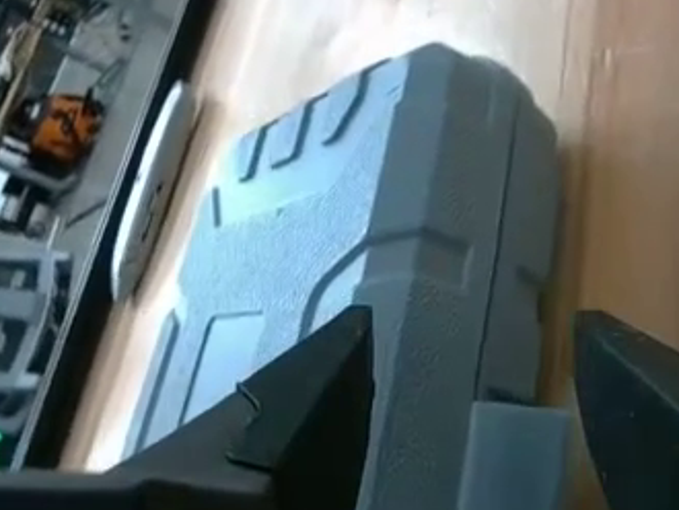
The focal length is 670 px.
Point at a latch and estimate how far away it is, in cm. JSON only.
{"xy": [513, 476], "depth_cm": 11.7}
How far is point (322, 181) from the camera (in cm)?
15.2
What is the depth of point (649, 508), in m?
0.080
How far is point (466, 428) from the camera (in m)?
0.120
